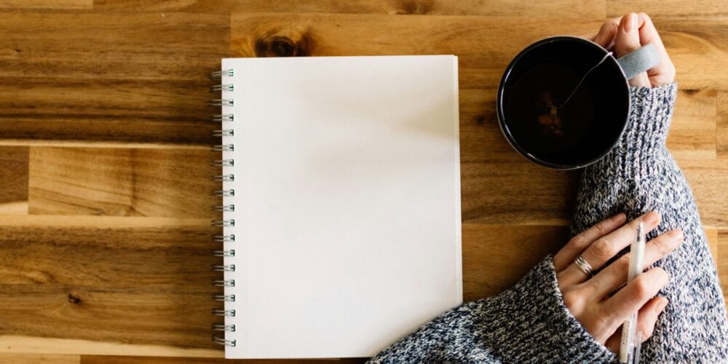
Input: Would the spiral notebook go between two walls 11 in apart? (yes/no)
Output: Yes
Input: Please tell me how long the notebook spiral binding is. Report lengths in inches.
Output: ~7.6 in
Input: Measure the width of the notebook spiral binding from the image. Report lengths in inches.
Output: ~0.6 in
